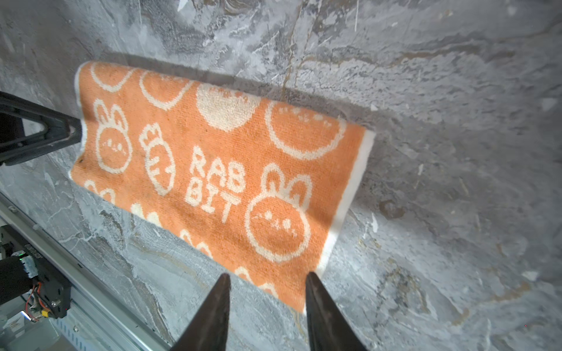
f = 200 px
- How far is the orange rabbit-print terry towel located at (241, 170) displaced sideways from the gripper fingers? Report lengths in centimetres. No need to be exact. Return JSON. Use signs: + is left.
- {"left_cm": 2}
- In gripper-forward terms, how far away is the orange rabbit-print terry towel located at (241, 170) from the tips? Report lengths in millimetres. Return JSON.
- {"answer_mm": 69}
